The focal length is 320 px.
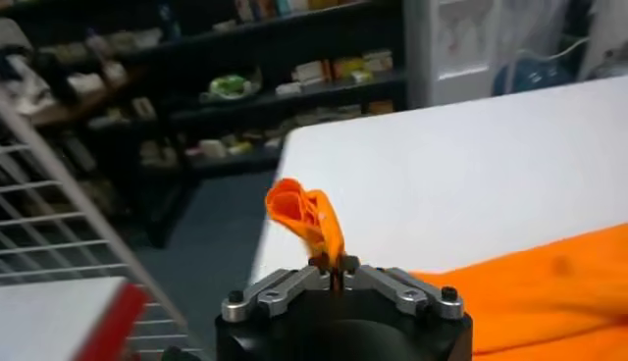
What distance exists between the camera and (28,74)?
1373 mm

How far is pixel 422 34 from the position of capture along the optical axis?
1525 mm

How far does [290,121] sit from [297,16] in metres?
0.646

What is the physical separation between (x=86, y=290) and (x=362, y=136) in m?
0.492

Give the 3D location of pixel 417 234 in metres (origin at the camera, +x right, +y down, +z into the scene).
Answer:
(0.123, 0.063, 0.388)

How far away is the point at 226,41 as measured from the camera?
6.006 ft

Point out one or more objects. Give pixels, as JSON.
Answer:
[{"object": "wire rack", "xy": [59, 226]}]

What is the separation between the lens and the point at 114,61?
5.082 ft

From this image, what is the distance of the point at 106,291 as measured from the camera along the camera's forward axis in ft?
1.449

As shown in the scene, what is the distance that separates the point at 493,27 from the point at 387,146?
1.266 metres

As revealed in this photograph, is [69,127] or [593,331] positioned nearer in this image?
[593,331]

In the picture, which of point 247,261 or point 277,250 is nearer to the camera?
point 277,250

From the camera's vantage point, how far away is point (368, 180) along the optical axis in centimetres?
48.7

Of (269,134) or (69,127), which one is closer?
(69,127)

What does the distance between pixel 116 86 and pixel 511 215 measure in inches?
61.47

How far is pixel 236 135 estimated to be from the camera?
2040 mm

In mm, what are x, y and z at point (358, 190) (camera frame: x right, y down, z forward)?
(63, 12, 474)

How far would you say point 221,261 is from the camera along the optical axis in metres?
1.543
